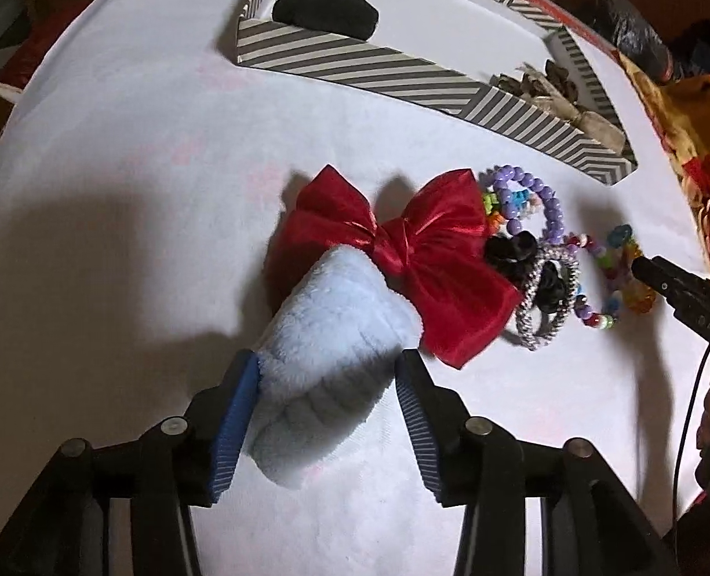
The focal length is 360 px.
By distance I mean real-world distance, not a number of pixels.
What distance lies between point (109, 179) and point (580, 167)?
12.96 inches

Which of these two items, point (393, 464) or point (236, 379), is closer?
point (236, 379)

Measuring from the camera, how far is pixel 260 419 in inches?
4.33

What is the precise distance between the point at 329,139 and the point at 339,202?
0.054 m

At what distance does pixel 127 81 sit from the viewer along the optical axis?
0.152m

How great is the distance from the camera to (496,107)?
197mm

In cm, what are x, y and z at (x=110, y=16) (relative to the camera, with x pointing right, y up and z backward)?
(-18.2, 20.4, -16.0)

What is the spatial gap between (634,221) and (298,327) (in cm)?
33.8

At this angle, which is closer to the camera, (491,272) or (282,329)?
(282,329)

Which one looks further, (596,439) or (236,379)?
(596,439)

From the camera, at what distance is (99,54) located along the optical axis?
0.151 m

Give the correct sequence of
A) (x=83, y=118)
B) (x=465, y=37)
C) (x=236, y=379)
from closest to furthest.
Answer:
(x=236, y=379) < (x=83, y=118) < (x=465, y=37)

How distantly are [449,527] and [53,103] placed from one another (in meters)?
0.323

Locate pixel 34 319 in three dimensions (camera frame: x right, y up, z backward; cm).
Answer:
(-14.2, -1.7, -11.1)

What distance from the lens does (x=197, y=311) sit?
137 mm

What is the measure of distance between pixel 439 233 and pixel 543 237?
10.5 centimetres

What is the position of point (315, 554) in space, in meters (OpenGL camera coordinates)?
(-0.015, -0.117, -0.123)

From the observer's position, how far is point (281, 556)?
119mm

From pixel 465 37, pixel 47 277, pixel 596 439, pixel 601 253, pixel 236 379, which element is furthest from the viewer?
pixel 465 37

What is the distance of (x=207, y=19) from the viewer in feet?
0.594

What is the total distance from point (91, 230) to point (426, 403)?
15.6cm

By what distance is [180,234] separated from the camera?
142 millimetres

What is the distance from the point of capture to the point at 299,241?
0.146 m
